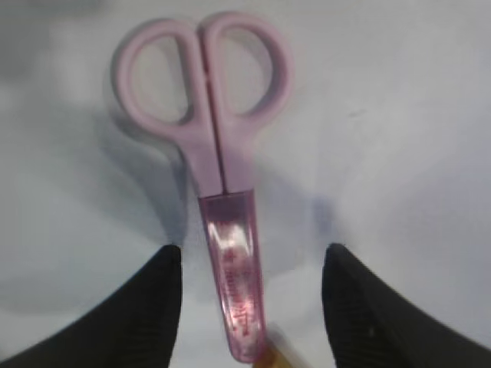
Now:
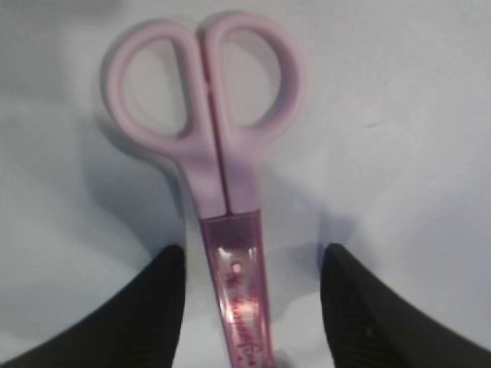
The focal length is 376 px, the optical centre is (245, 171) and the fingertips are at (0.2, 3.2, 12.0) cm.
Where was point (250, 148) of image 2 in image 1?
[244, 133]
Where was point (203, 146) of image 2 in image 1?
[202, 131]
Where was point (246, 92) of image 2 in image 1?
[241, 83]
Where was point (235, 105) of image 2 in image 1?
[231, 95]
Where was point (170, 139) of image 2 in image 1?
[173, 126]
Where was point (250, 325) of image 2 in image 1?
[244, 297]
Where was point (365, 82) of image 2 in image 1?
[349, 75]
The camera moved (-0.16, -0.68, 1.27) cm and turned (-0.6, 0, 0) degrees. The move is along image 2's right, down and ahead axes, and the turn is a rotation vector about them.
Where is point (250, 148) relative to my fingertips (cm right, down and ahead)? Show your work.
Same point in image 1: (244, 133)
Lens distortion: small
Without the rotation = (244, 133) rotated by (0.6, 0, 0) degrees = (244, 129)
Parallax in y = 129 − 148 = -19 px
Pixels from centre = 129 − 171 = -42 px
Depth = (focal length × move down − pixels from centre × move ahead) ÷ parallax = (376 × (-0.68) − (-42) × 1.27) ÷ (-19) = (-255.68 − (-53.34)) ÷ (-19) = -202.34 ÷ (-19) = 10.6 cm
Right of the camera = (x − centre x) × depth ÷ focal length = (250 − 245) × 10.6 ÷ 376 = 0.1 cm
Down from the camera = (y − centre y) × depth ÷ focal length = (148 − 171) × 10.6 ÷ 376 = -0.6 cm
Offset = (right, down, depth) − fingertips = (0.1, -0.6, 10.6) − (0.2, 3.2, 12.0) = (-0.1, -3.8, -1.4) cm
Between the fingers? no
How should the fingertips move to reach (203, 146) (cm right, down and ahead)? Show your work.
Same point in image 1: (202, 131)
Lens distortion: small
Without the rotation = (202, 131) rotated by (0.6, 0, 0) degrees = (202, 127)
Parallax in y = 127 − 146 = -19 px
Pixels from centre = 127 − 171 = -44 px
Depth = (focal length × move down − pixels from centre × move ahead) ÷ parallax = (376 × (-0.68) − (-44) × 1.27) ÷ (-19) = (-255.68 − (-55.88)) ÷ (-19) = -199.8 ÷ (-19) = 10.5 cm
Right of the camera = (x − centre x) × depth ÷ focal length = (203 − 245) × 10.5 ÷ 376 = -1.2 cm
Down from the camera = (y − centre y) × depth ÷ focal length = (146 − 171) × 10.5 ÷ 376 = -0.7 cm
Offset = (right, down, depth) − fingertips = (-1.2, -0.7, 10.5) − (0.2, 3.2, 12.0) = (-1.4, -3.9, -1.5) cm
Between the fingers? no
